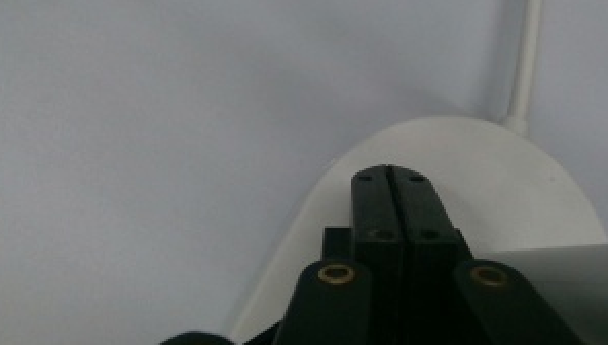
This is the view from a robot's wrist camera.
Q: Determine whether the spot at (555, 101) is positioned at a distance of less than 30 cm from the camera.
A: Yep
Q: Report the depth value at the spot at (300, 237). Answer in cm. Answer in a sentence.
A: Measured from the camera, the spot at (300, 237) is 9.6 cm away.
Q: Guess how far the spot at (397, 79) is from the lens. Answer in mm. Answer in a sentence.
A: The spot at (397, 79) appears at a camera distance of 160 mm.
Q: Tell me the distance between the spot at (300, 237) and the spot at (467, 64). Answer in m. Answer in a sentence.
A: The direct distance between the spot at (300, 237) and the spot at (467, 64) works out to 0.110 m.
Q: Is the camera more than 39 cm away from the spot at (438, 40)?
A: Nope
